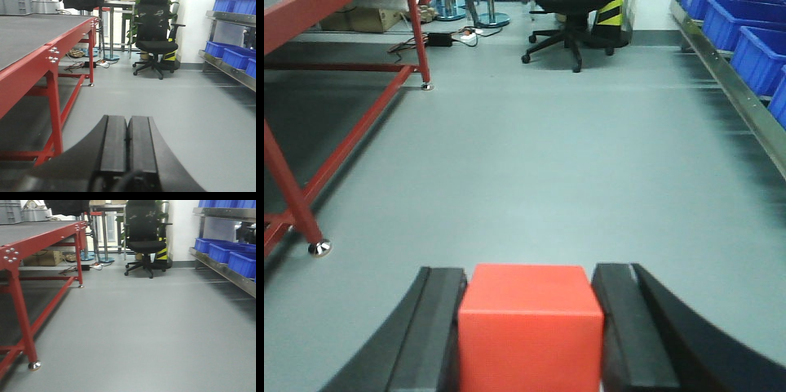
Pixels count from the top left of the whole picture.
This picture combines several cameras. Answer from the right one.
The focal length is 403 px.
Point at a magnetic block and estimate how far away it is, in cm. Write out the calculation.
Location: (531, 327)
Edge pixels: (458, 327), (602, 327)
Size in pixels = 602 - 458 = 144 px
Physical size: about 3.5 cm
Depth = focal length * physical size / size in pixels = 403 * 3.5 / 144 = 9.8 cm
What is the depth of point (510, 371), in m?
0.10
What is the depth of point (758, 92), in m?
1.52
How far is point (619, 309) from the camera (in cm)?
9.8
